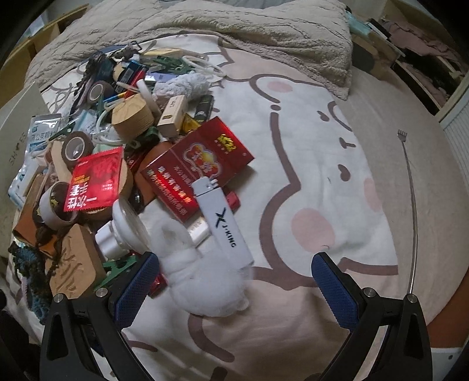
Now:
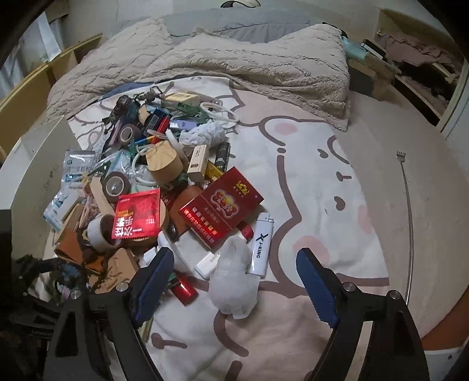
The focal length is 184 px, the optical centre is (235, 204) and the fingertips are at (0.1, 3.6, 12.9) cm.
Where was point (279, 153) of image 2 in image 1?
[273, 110]
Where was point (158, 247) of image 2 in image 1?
[112, 220]
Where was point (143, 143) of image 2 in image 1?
[113, 99]
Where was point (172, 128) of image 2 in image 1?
[147, 81]
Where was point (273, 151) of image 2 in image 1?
[266, 107]
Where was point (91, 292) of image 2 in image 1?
[47, 281]
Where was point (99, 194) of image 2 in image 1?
[59, 160]
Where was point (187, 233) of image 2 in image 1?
[155, 202]
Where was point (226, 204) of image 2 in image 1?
[204, 162]
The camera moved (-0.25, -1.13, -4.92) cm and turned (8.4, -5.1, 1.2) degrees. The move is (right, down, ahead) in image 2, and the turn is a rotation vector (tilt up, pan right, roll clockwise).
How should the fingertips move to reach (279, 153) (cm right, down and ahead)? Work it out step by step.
Same point in image 1: (273, 110)
Lens distortion: too large to triangulate
Depth ≈ 26.8 cm
Right of the camera ≈ 6.8 cm
Down from the camera ≈ -7.9 cm
Offset = (right, down, depth) - fingertips = (6.8, -7.9, 26.8) - (0.1, 3.6, 12.9) = (6.7, -11.5, 13.9) cm
Is that point where the fingertips would close? no
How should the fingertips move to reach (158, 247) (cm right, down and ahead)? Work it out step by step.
Same point in image 1: (112, 220)
Lens distortion: too large to triangulate
Depth ≈ 16.4 cm
Right of the camera ≈ -7.4 cm
Down from the camera ≈ 4.1 cm
Offset = (right, down, depth) - fingertips = (-7.4, 4.1, 16.4) - (0.1, 3.6, 12.9) = (-7.5, 0.5, 3.5) cm
Is that point where the fingertips would close? no
